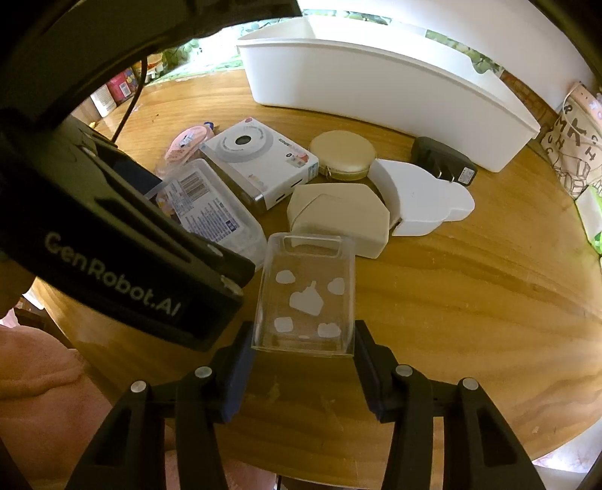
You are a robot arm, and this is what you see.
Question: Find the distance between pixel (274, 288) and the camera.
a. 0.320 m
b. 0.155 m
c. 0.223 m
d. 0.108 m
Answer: d.

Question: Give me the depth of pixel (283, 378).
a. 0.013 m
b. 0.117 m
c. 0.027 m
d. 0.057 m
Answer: b.

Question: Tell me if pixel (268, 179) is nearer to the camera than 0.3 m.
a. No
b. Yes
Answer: b.

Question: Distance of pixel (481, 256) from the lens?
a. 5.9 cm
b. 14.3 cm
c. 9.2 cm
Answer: b.

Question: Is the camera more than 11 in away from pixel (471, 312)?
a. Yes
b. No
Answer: b.

